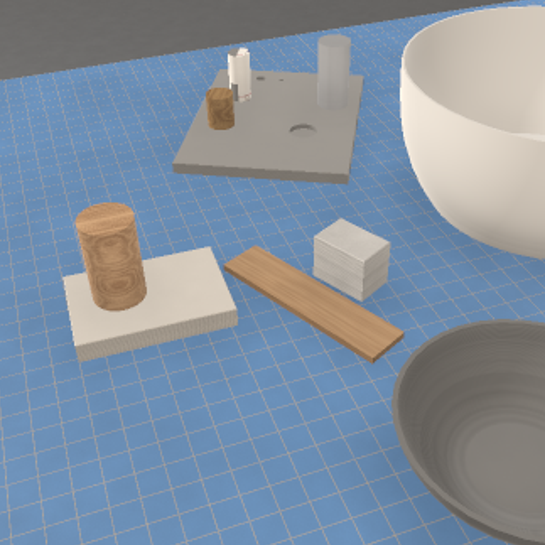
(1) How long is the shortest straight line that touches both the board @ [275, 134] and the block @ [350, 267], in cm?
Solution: ~10.2 cm
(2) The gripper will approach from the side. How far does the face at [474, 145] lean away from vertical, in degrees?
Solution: ~2°
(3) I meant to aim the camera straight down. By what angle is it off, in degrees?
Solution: ~51°
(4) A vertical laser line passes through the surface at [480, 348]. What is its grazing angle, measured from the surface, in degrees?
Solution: ~28°
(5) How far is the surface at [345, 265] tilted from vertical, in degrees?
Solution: ~0°
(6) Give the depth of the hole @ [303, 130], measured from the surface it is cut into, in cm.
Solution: ~0.4 cm
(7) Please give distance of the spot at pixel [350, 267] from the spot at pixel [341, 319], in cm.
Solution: ~3.7 cm
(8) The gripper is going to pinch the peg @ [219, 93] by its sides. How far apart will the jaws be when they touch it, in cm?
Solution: ~2.5 cm
